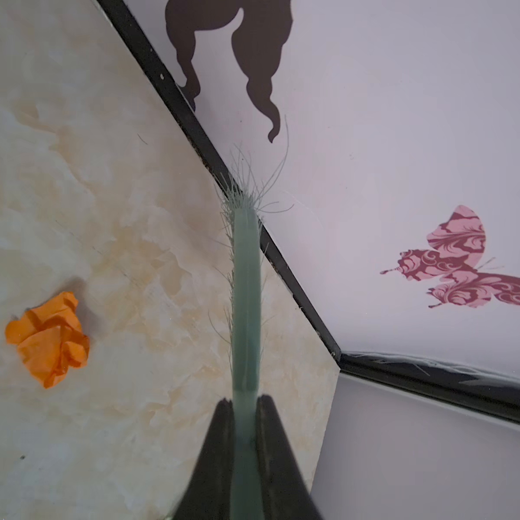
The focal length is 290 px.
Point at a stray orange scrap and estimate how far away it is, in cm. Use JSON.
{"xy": [47, 334], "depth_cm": 17.2}
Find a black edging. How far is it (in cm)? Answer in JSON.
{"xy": [191, 127], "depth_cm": 29.1}
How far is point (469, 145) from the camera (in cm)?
23.8
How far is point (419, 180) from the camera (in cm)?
27.8
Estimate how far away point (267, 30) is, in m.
0.230
